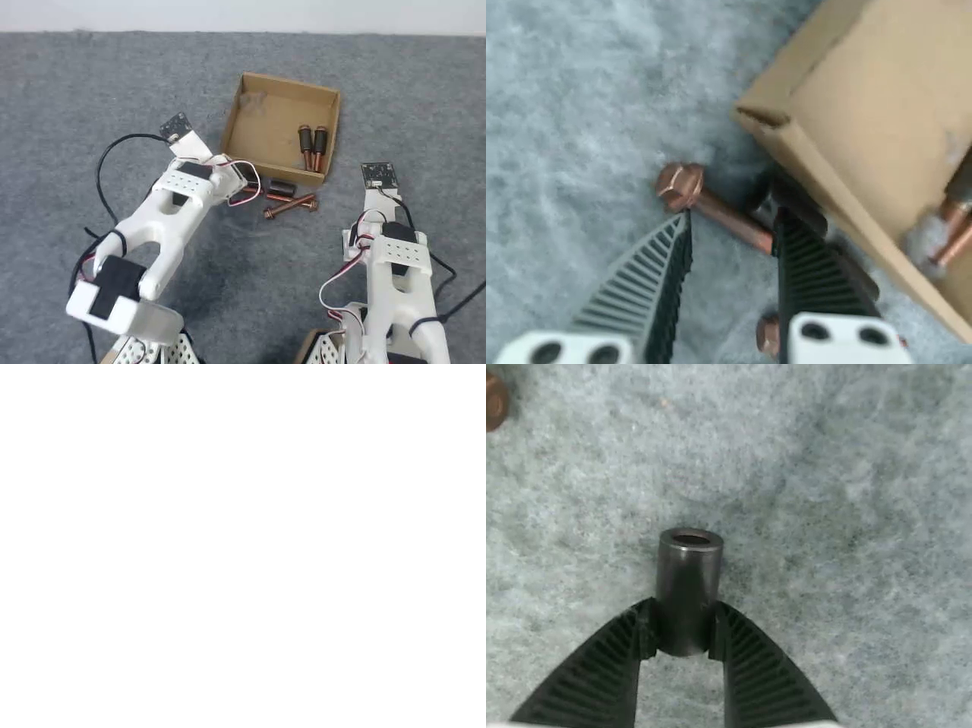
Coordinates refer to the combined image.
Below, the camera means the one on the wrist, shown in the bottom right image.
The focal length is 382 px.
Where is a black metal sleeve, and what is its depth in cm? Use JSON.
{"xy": [687, 575], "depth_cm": 10.7}
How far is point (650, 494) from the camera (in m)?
0.120
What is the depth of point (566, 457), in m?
0.117
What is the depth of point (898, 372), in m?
0.114
